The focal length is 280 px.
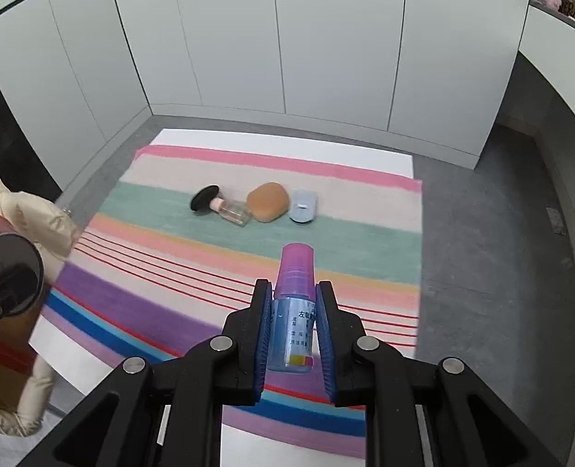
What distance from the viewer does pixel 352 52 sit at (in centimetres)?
88.0

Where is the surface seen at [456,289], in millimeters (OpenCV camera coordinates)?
(540, 188, 784)

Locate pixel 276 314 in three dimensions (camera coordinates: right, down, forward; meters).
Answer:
(-0.004, 0.031, 0.107)

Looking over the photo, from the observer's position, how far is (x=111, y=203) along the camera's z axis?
0.457 metres

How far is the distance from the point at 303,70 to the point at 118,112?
103.2 cm

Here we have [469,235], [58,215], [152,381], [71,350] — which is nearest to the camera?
[152,381]

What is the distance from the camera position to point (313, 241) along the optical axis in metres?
0.389

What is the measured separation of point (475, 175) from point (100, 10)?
197.8cm

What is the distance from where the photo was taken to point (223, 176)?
0.476 meters

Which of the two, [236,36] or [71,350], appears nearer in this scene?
[71,350]

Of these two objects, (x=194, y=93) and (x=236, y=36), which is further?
(x=194, y=93)

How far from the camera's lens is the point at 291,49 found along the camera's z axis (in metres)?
0.948

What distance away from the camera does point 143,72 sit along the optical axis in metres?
1.252

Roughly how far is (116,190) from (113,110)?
112.2 centimetres

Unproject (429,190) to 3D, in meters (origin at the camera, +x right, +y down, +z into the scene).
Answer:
(0.568, -0.166, 1.027)

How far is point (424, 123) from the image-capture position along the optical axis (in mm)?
1005

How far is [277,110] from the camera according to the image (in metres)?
1.229

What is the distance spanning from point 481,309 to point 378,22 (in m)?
1.021

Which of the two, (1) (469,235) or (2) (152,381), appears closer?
(2) (152,381)

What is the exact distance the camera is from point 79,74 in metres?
0.920

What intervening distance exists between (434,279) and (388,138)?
649 millimetres

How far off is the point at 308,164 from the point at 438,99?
78.9cm

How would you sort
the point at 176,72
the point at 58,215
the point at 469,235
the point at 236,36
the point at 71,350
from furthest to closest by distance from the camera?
1. the point at 176,72
2. the point at 236,36
3. the point at 469,235
4. the point at 58,215
5. the point at 71,350
